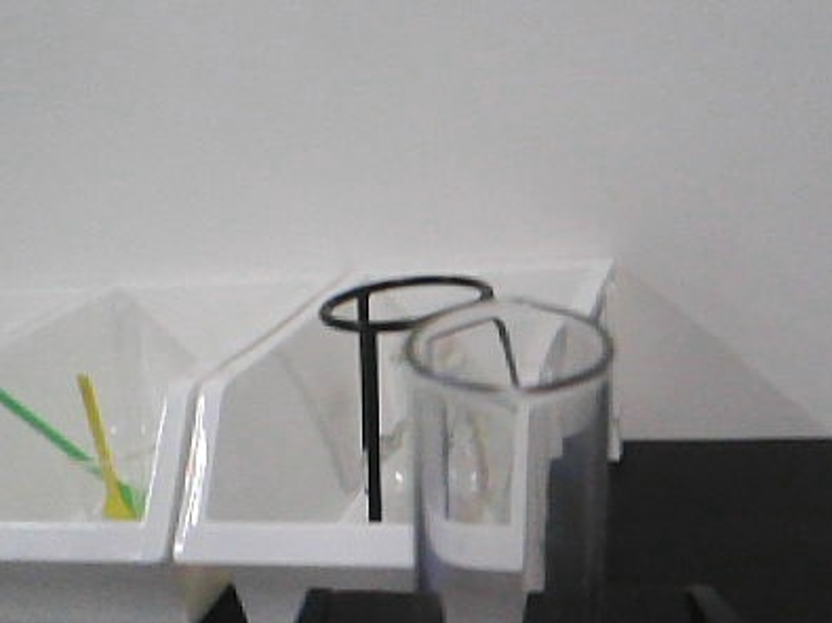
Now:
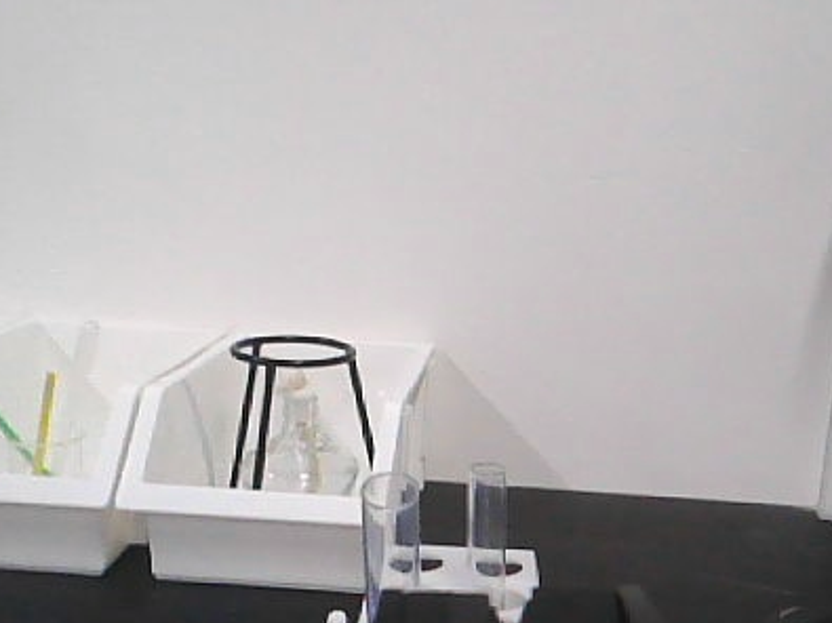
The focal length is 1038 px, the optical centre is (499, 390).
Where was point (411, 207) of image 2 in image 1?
[560, 66]
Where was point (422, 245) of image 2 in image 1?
[581, 119]
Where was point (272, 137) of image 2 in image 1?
out of view
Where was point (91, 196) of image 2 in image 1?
[152, 120]
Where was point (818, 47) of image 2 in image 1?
out of view
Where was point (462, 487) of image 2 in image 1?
[674, 448]
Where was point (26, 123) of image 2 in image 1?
[58, 35]
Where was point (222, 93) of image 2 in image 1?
out of view
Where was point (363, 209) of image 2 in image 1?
[493, 81]
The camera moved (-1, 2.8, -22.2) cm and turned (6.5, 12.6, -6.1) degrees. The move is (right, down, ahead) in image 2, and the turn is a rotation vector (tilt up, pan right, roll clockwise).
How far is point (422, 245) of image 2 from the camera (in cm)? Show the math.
Match in image 1: (581, 119)
Lens distortion: small
Without the rotation = (581, 119) rotated by (-6.5, -12.6, 6.1) degrees = (374, 239)
Shift in x = 374 - 422 = -48 px
Pixels from centre = 374 - 499 = -125 px
Depth = (focal length × move right - pixels from centre × move ahead) / shift = (1038 × (-1) - (-125) × (-22.2)) / (-48) = (-1038 - 2775) / (-48) = -3813 / (-48) = 79.4 cm
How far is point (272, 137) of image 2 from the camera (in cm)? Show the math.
Match in image 1: out of view, so can't triangulate
Depth ≈ 76.8 cm
